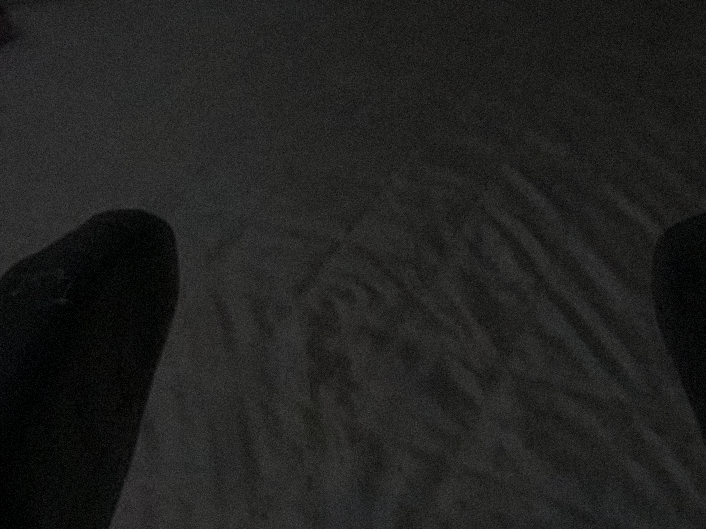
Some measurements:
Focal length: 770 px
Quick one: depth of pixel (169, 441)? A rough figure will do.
That's 552 mm.

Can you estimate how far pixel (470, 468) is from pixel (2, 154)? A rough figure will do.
Best guess: 648 mm.

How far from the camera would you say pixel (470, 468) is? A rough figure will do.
It's roughly 513 mm from the lens.

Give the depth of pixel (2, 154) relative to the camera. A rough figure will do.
867 mm.

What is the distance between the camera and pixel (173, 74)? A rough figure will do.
Its depth is about 976 mm.

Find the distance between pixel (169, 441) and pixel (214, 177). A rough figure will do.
It comes to 322 mm.

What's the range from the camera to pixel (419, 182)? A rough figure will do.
Somewhere near 753 mm.

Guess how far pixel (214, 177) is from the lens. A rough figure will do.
790 mm.

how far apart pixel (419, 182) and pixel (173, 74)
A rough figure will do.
roughly 408 mm

